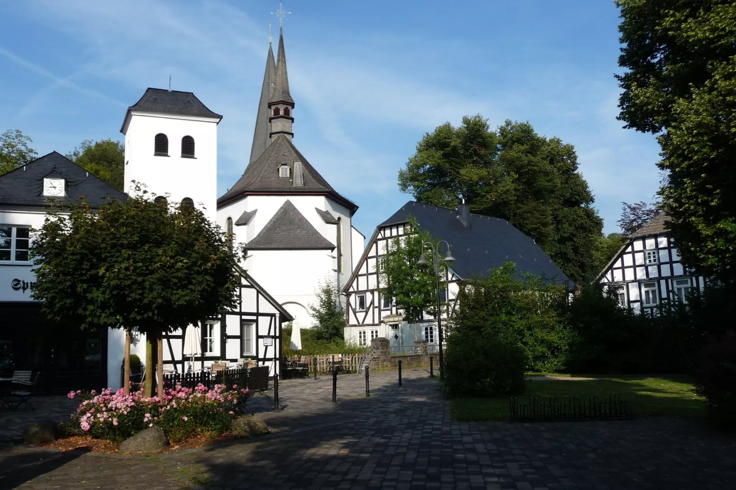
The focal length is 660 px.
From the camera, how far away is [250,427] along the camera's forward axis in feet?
34.7

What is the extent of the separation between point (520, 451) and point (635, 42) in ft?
49.1

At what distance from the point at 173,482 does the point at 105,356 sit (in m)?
15.9

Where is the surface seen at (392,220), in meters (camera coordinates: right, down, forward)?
(1.45, -1.48, 40.12)

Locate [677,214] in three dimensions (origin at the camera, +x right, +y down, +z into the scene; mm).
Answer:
(8114, -812, 17422)

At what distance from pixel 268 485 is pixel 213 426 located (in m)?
3.55

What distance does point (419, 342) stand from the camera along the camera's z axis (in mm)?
32406

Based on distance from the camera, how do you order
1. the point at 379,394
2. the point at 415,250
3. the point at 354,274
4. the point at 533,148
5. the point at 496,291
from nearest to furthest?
the point at 379,394 < the point at 496,291 < the point at 415,250 < the point at 354,274 < the point at 533,148

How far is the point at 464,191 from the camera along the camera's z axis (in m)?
51.8

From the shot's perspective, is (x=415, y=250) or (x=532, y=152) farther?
(x=532, y=152)

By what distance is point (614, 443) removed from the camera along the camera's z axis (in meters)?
9.31

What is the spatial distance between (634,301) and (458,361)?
91.0ft

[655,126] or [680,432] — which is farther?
[655,126]

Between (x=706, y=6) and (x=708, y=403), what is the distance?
11132 mm

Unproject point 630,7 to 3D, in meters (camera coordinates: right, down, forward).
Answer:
(7.46, -6.76, 18.84)

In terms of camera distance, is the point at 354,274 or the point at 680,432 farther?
the point at 354,274

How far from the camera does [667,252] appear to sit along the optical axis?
38.1m

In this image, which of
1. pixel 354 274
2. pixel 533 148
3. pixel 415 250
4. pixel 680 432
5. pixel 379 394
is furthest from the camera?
pixel 533 148

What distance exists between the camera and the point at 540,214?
5184 cm

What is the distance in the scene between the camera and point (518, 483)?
7039 mm

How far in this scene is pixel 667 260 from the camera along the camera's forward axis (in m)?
38.1

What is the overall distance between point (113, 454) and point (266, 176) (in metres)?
39.7

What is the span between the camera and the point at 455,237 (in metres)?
41.2
